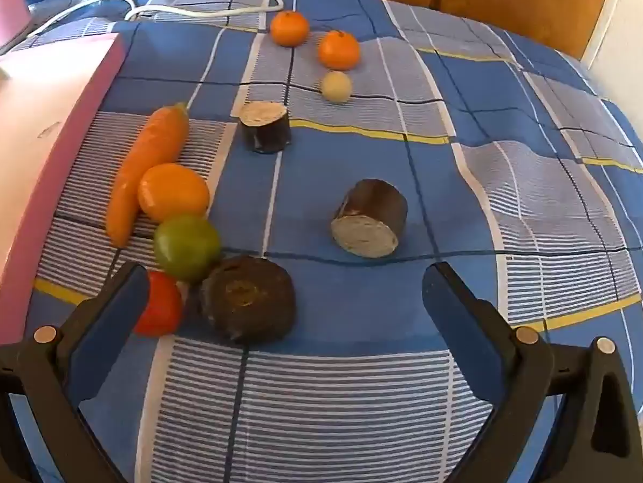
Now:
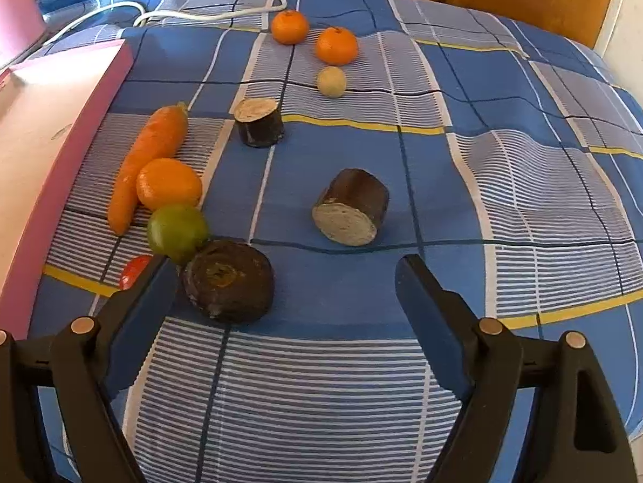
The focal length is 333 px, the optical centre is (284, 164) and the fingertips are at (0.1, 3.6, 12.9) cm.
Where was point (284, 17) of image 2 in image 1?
[283, 17]
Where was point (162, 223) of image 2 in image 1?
[172, 236]
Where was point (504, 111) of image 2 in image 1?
[503, 121]
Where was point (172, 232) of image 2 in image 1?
[183, 245]
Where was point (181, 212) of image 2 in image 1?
[192, 223]
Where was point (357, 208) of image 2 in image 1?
[381, 221]
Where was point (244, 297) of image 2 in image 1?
[267, 316]
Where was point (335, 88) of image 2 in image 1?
[340, 94]
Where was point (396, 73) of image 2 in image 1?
[398, 80]
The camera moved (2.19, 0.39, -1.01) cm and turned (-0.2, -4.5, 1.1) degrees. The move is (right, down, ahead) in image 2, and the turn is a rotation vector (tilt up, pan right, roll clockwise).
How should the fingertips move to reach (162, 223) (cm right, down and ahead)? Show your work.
In image 1: (172, 236)
Lens distortion: small
Corrected for the turn = (172, 236) rotated by (0.2, 4.5, -1.1) degrees = (202, 235)
Shift in x = 202 - 162 = 40 px
Pixels from centre = 202 - 284 = -82 px
Depth = (focal length * move right - pixels from centre * move ahead) / shift = (333 * 2.19 - (-82) * (-1.01)) / 40 = (729.27 - 82.82) / 40 = 646.45 / 40 = 16.2 cm
Right of the camera ~ -6.3 cm
Down from the camera ~ 3.0 cm
Offset = (right, down, depth) - fingertips = (-6.3, 3.0, 16.2) - (0.1, 3.6, 12.9) = (-6.4, -0.6, 3.3) cm
If I closed now, would that point be between the fingertips? no
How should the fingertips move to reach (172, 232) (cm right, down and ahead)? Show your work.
In image 1: (183, 245)
Lens distortion: small
Corrected for the turn = (183, 245) rotated by (0.2, 4.5, -1.1) degrees = (213, 244)
Shift in x = 213 - 172 = 41 px
Pixels from centre = 213 - 284 = -71 px
Depth = (focal length * move right - pixels from centre * move ahead) / shift = (333 * 2.19 - (-71) * (-1.01)) / 41 = (729.27 - 71.71) / 41 = 657.56 / 41 = 16.0 cm
Right of the camera ~ -5.7 cm
Down from the camera ~ 3.4 cm
Offset = (right, down, depth) - fingertips = (-5.7, 3.4, 16.0) - (0.1, 3.6, 12.9) = (-5.8, -0.2, 3.1) cm
If I closed now, would that point be between the fingertips? no
